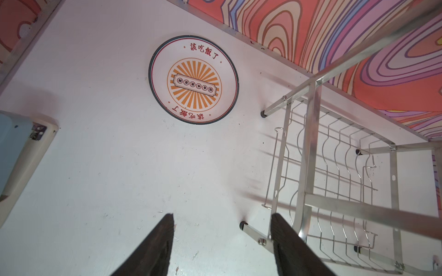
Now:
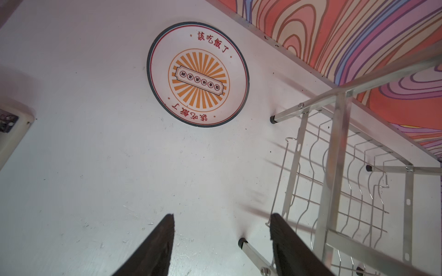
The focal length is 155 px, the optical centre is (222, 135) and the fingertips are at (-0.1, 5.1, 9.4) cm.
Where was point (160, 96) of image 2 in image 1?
[161, 101]
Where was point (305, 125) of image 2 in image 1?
[288, 115]
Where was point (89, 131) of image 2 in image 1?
[103, 135]
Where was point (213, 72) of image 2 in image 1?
[206, 76]
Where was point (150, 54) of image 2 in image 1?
[151, 66]
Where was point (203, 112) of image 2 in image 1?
[199, 112]
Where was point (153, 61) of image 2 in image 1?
[154, 72]
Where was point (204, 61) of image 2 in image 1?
[197, 68]
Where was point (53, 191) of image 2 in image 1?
[76, 187]
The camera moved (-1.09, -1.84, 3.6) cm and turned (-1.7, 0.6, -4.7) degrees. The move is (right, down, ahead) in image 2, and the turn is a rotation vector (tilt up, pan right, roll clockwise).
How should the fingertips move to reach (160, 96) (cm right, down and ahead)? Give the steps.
In image 1: (161, 101)
Lens distortion: small
With the camera's turn undone = (161, 101) rotated by (1.7, -0.6, 4.7) degrees = (162, 91)
Shift in y = 91 - 96 = -5 px, too small to triangulate
Depth ~ 24.7 cm
Right of the camera ~ -10.0 cm
Down from the camera ~ -5.8 cm
From the fingertips = (right, down, depth) - fingertips = (-10.0, -5.8, 24.7) - (-0.1, 5.1, 9.4) = (-9.9, -10.9, 15.3) cm
Would closing now pinch that exact spot? no
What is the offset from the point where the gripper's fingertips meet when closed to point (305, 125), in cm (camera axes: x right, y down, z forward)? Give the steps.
In image 1: (288, 115)
Lens distortion: small
With the camera's turn undone = (288, 115) rotated by (1.7, -0.6, 4.7) degrees = (288, 116)
Shift in x = 288 - 305 = -17 px
Pixels from centre = 288 - 222 = 66 px
Depth = (focal length * move right - pixels from centre * move ahead) / shift = (155 * (-1.09) - 66 * 3.6) / (-17) = (-168.95 - 237.6) / (-17) = -406.55 / (-17) = 23.9 cm
Right of the camera = (x - centre x) * depth / focal length = (305 - 222) * 23.9 / 155 = 12.8 cm
Down from the camera = (y - centre y) * depth / focal length = (125 - 135) * 23.9 / 155 = -1.5 cm
From the fingertips = (right, down, depth) - fingertips = (12.8, -1.5, 23.9) - (-0.1, 5.1, 9.4) = (12.9, -6.6, 14.5) cm
Would closing now pinch that exact spot? no
